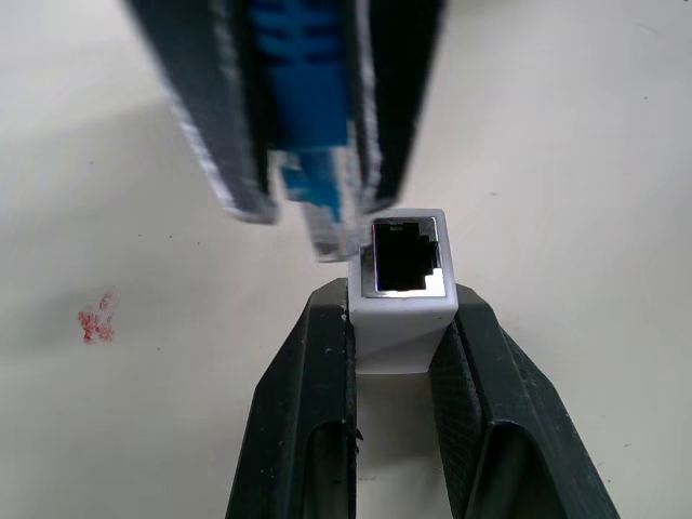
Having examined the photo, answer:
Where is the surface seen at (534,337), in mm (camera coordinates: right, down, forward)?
(44, 18, 99)

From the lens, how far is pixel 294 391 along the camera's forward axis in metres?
0.065

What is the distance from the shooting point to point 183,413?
0.310 feet

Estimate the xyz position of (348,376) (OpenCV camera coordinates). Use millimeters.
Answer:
(0, 18, 65)

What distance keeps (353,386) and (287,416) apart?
0.038 ft

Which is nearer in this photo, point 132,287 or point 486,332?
point 486,332

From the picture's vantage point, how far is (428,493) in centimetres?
8.5

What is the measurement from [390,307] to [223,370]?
0.047m

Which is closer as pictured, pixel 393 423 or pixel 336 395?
pixel 336 395

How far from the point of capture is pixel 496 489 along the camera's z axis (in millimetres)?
64

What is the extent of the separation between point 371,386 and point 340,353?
2.9cm

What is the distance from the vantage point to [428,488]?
0.085 metres

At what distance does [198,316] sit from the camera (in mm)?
105

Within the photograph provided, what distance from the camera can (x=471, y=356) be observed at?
6.8 centimetres

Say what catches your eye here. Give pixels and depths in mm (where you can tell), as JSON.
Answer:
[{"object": "blue cable", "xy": [315, 205]}, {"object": "white coupler", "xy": [406, 277], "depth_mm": 75}]

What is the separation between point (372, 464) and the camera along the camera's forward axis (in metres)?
0.087

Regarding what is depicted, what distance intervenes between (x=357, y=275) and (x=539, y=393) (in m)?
0.034
